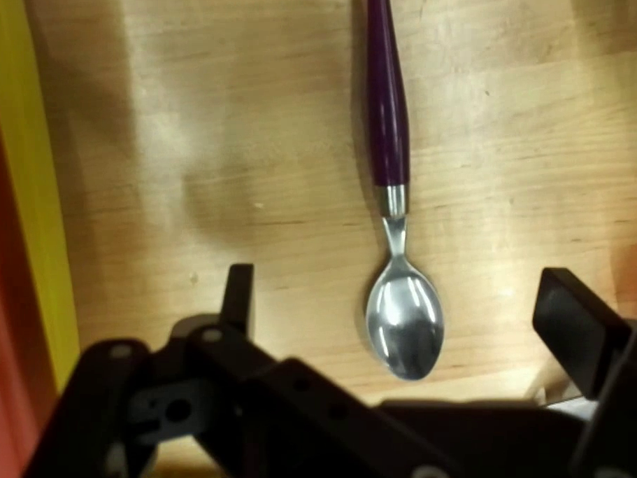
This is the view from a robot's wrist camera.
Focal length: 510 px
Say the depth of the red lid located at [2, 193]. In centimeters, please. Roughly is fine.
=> 11
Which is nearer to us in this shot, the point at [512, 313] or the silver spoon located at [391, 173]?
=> silver spoon located at [391, 173]
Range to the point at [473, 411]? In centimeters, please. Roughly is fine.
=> 10
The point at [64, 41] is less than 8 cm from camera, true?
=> nope
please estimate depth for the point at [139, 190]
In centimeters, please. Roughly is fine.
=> 19
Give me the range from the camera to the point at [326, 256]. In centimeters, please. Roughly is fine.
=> 20
